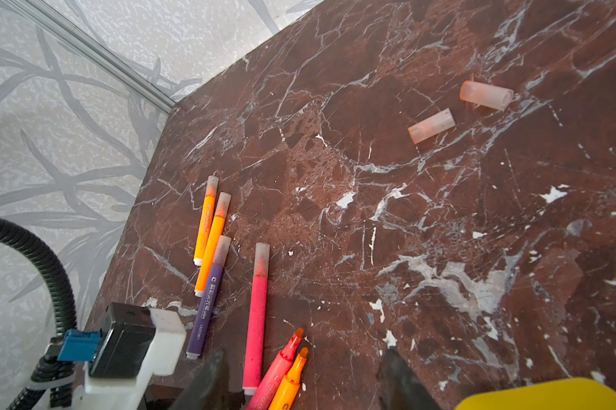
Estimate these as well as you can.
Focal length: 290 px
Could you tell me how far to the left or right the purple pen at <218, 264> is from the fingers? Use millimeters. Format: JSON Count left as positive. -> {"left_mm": 98}
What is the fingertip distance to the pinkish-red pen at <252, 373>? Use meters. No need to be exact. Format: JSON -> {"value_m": 0.20}
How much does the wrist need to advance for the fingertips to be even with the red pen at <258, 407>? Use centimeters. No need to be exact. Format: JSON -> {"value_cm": 8}
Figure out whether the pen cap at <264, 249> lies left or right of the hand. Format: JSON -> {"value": "left"}
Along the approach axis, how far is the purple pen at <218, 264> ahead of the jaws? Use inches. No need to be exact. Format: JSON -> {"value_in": 9}
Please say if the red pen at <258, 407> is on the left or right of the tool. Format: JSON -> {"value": "left"}
